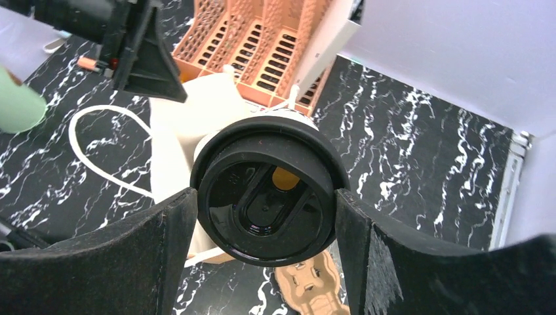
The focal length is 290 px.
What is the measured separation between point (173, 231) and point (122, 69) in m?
0.236

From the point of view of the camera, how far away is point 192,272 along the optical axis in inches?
21.18

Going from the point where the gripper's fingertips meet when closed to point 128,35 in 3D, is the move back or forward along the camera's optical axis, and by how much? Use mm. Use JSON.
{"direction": "forward", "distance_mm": 125}

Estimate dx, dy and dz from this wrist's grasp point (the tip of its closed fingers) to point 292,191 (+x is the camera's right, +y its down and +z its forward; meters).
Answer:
(0.015, -0.001, 0.001)

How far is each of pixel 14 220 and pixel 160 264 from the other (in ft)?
2.184

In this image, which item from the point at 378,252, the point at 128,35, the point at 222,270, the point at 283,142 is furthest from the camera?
the point at 222,270

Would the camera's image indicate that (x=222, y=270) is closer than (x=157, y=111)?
No

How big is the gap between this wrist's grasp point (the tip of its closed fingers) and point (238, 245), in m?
0.035

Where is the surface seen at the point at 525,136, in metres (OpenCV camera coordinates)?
(0.605, -0.059, 0.689)

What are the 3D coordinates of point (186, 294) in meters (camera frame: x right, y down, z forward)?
(-0.171, 0.249, 0.524)

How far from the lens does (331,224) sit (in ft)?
0.474

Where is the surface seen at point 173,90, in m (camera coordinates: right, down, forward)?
(-0.125, -0.083, 0.336)

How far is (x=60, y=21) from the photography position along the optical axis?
25.9cm

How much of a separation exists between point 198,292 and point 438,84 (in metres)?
0.712

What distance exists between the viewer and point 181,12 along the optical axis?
30.36 inches

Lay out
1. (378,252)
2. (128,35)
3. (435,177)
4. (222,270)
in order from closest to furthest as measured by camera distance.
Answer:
1. (378,252)
2. (128,35)
3. (222,270)
4. (435,177)

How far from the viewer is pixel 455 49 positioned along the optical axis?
1.976 ft

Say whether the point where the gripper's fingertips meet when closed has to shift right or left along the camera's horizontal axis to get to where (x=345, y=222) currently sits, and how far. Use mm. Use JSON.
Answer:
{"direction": "right", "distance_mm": 36}

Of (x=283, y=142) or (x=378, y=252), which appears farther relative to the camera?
(x=283, y=142)

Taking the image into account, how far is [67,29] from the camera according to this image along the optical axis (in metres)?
0.266

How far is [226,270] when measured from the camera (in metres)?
0.543

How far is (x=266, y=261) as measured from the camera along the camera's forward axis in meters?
0.161

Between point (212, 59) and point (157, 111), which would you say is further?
point (212, 59)

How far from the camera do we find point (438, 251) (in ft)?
0.219

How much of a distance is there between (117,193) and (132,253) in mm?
583

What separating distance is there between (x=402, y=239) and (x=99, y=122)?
2.374 ft
